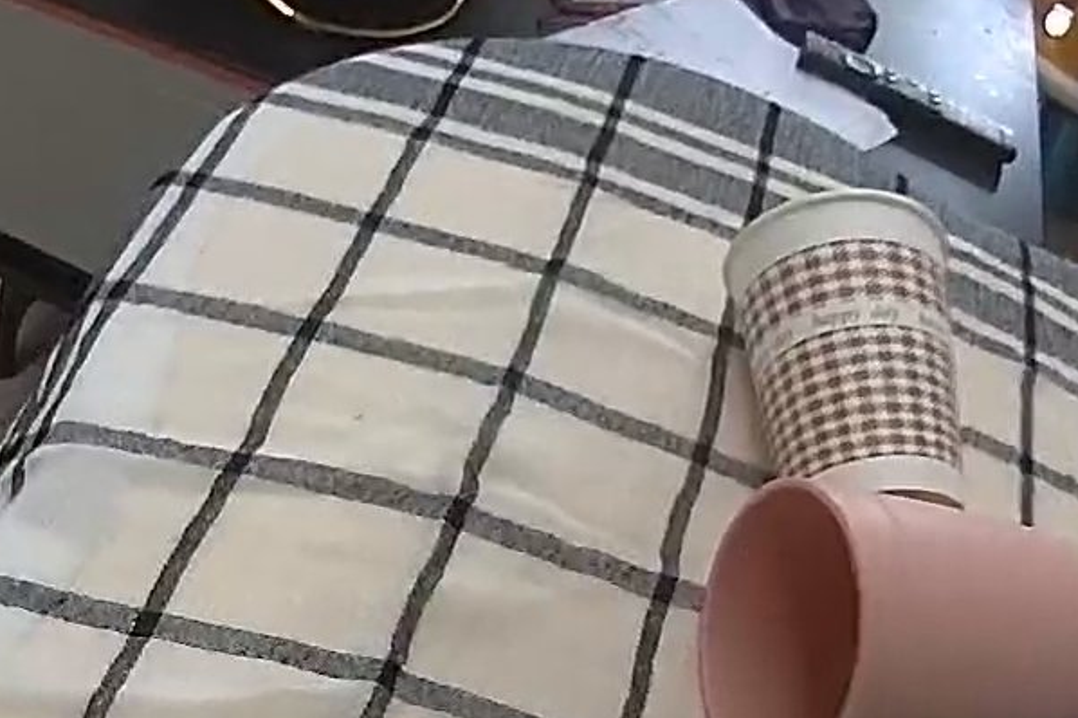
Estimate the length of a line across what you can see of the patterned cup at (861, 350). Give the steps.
Physical span: about 6.1 cm
Edge pixels: (747, 362), (954, 341)
Span in pixels = sqrt((954 - 747)^2 + (362 - 341)^2) = 208 px
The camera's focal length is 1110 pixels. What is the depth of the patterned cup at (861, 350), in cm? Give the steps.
Distance from the camera = focal length * physical span / span in pixels = 1110 * 6.1 / 208 = 32.6 cm
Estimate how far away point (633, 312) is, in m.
0.358
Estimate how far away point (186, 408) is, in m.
0.293
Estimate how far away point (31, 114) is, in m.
0.597
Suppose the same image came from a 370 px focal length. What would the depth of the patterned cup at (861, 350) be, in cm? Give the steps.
Distance from the camera = focal length * physical span / span in pixels = 370 * 6.1 / 208 = 10.9 cm
